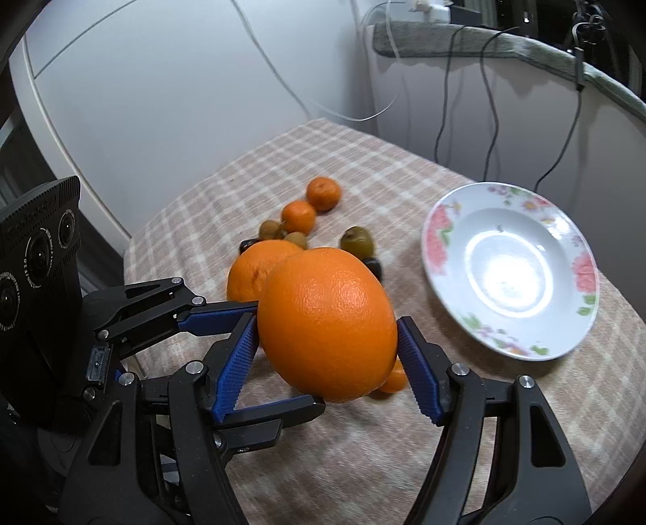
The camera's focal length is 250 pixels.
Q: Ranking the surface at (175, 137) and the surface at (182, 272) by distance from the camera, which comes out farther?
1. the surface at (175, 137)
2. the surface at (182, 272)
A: 1. the surface at (175, 137)
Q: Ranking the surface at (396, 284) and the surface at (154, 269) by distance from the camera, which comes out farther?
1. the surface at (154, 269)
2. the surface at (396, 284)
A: 1. the surface at (154, 269)
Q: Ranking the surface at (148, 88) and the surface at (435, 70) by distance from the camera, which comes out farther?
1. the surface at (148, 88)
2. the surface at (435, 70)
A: 2. the surface at (435, 70)
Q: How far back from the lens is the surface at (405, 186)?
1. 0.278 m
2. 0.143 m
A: 1. 0.278 m
